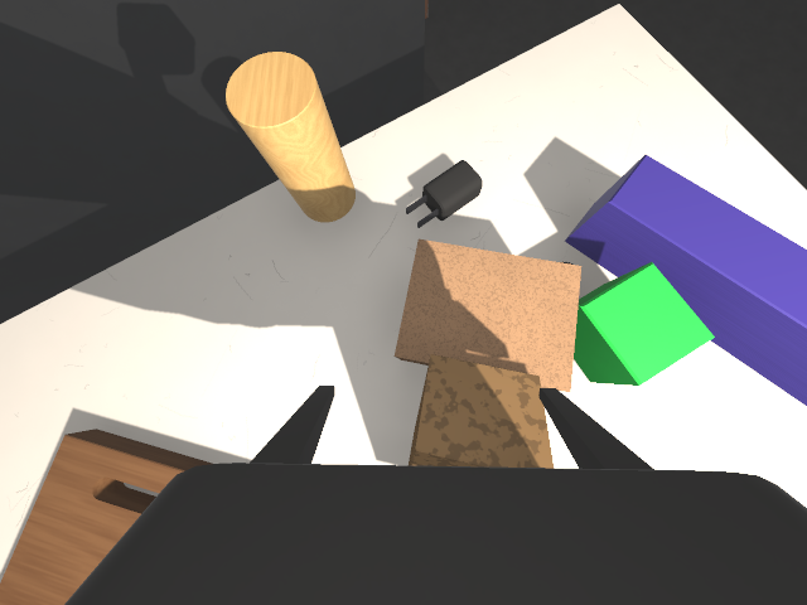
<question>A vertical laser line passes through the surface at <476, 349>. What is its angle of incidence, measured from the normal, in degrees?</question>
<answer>0</answer>
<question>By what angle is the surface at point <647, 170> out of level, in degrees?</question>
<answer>0</answer>
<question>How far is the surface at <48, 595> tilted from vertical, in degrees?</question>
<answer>90</answer>
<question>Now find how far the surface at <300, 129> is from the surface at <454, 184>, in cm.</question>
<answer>9.7</answer>
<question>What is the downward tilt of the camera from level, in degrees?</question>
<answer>77</answer>
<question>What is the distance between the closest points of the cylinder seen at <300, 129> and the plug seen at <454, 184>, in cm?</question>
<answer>3.9</answer>
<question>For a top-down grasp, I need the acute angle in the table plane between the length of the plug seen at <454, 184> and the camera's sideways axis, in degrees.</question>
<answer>36</answer>
